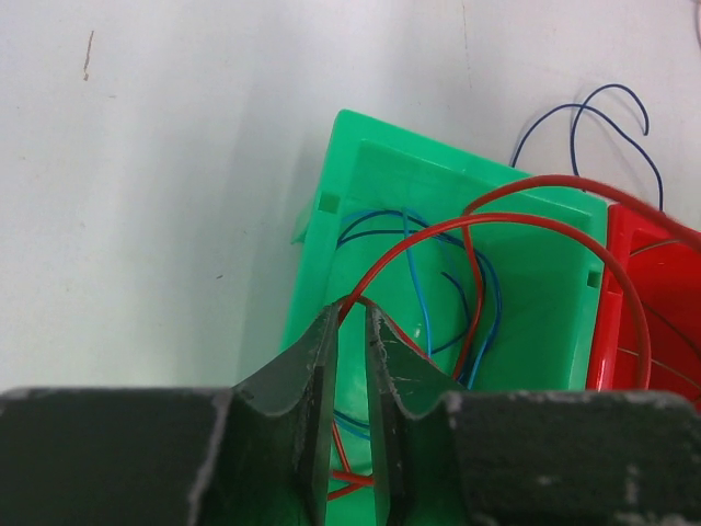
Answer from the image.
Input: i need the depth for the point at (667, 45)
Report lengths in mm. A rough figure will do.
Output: 304 mm.
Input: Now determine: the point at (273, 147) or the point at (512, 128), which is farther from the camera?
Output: The point at (512, 128).
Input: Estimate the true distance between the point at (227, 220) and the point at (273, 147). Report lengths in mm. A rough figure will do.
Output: 46 mm.
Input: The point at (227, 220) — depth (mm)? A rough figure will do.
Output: 216 mm.
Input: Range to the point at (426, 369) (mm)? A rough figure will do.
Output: 92 mm.
